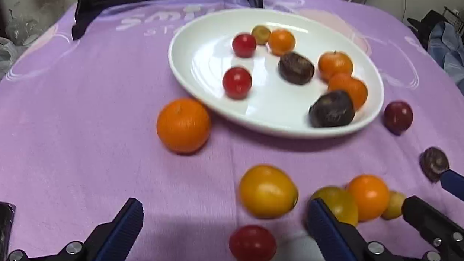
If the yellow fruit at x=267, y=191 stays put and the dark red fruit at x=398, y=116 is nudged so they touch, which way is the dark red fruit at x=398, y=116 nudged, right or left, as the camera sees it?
Left.
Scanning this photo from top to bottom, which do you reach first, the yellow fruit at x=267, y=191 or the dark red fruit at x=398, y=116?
The dark red fruit.
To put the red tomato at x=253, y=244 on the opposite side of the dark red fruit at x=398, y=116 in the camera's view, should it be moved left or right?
Right.
